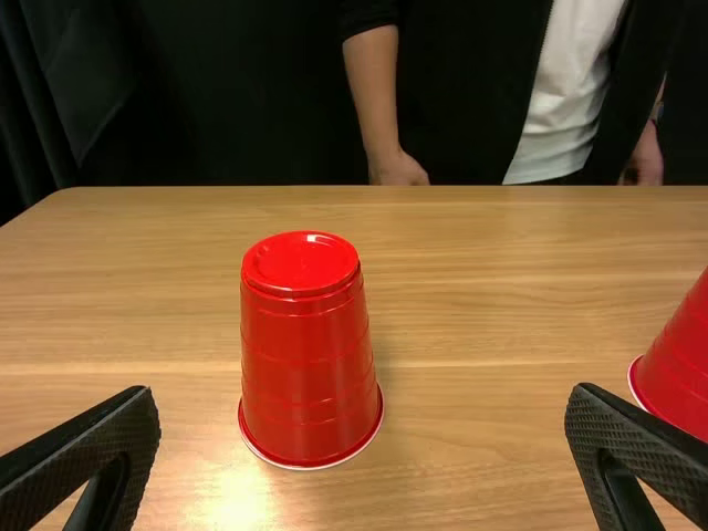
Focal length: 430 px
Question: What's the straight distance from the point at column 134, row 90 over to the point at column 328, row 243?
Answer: 51.1 cm

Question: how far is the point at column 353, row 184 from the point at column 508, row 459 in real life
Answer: 47.9 cm

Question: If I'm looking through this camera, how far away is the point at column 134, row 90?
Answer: 59.3 cm

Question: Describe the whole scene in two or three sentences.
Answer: Two red plastic cups sit upside down on a light wooden table, one near the middle and one partly cut off at the right edge. Dark gripper fingers reach in from the lower left and lower right. Behind the table stands a person in a black jacket and white shirt, with dark material in the background.

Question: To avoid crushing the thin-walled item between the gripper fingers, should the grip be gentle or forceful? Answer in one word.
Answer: Gentle

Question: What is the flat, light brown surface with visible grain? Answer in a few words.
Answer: A wooden table

